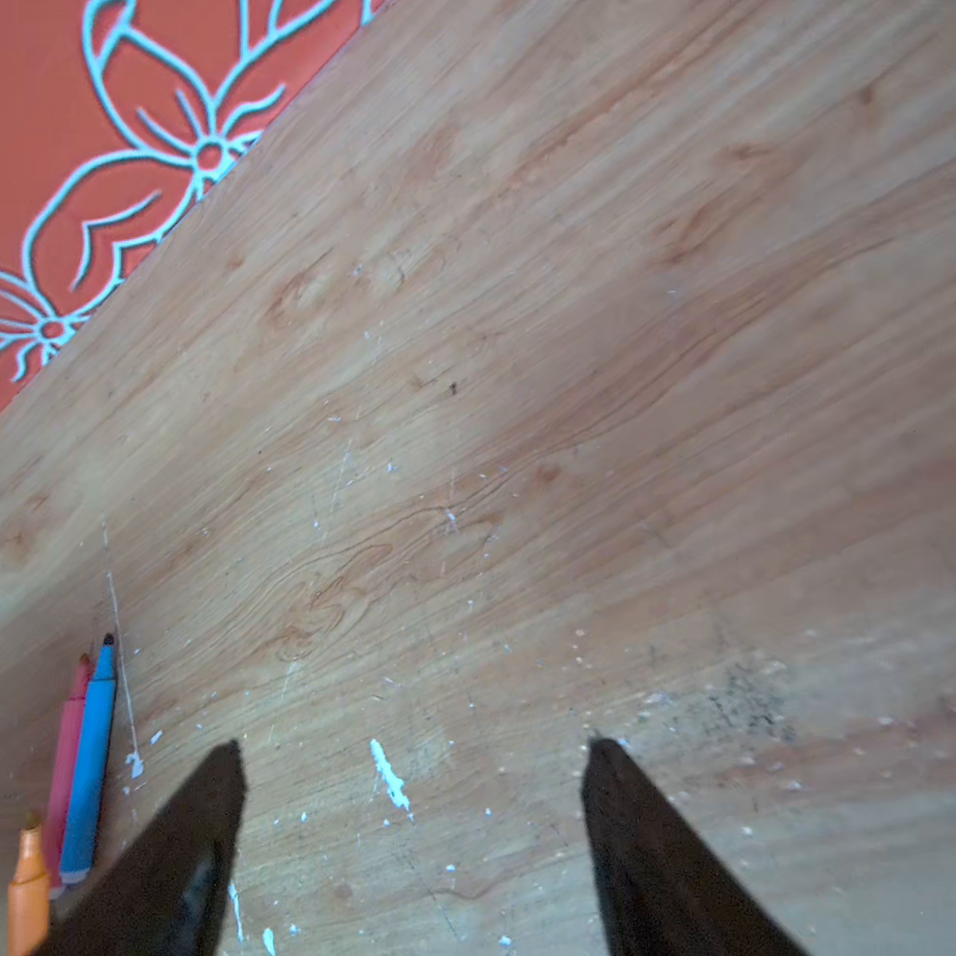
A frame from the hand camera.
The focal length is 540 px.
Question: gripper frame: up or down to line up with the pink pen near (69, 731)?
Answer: down

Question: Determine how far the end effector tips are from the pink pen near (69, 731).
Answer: 13.1 in

